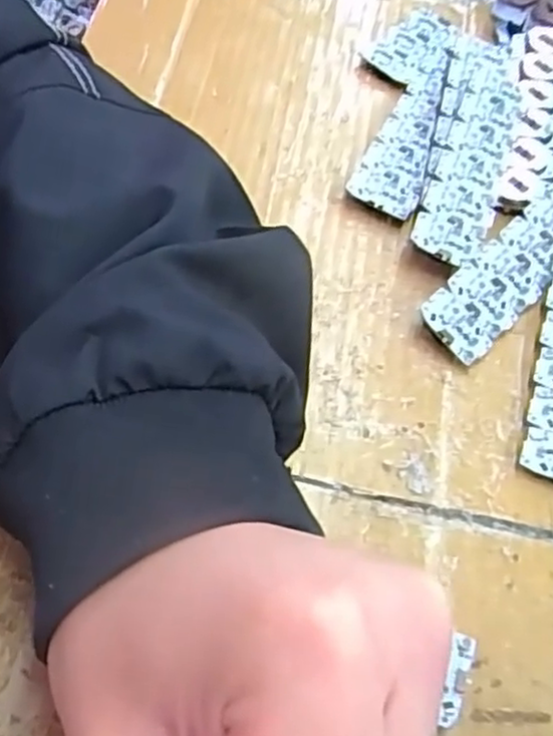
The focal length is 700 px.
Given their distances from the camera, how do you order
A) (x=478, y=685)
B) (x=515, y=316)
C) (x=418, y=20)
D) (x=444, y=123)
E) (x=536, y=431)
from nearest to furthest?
1. (x=478, y=685)
2. (x=536, y=431)
3. (x=515, y=316)
4. (x=444, y=123)
5. (x=418, y=20)

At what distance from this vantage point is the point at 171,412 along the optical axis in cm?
16.8

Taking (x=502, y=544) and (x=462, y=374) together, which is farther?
(x=462, y=374)

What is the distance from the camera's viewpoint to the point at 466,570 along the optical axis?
0.238 meters

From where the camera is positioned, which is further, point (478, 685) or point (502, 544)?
point (502, 544)

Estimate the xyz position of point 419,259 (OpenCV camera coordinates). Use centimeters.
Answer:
(5.6, -4.3, 30.1)

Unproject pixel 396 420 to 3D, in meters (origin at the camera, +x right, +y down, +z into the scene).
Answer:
(0.042, 0.020, 0.262)

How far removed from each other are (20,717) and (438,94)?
317mm

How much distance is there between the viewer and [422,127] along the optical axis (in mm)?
340

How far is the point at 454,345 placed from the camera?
278 millimetres

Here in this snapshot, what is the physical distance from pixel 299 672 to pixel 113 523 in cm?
5.3

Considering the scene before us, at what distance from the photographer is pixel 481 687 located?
0.717ft

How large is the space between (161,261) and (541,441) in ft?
0.513

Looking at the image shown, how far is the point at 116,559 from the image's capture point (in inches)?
5.46

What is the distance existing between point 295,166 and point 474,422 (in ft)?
0.448

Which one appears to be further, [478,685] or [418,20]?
[418,20]

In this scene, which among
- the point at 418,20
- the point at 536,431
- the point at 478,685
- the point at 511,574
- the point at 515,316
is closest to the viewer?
the point at 478,685

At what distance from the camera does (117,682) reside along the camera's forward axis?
0.129m

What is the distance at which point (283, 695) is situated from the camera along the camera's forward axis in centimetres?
10.7

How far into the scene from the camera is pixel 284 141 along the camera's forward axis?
0.327 meters

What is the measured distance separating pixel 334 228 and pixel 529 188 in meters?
0.086

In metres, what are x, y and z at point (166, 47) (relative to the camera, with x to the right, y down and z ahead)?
(-0.056, -0.156, 0.352)

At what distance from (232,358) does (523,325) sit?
0.158 metres
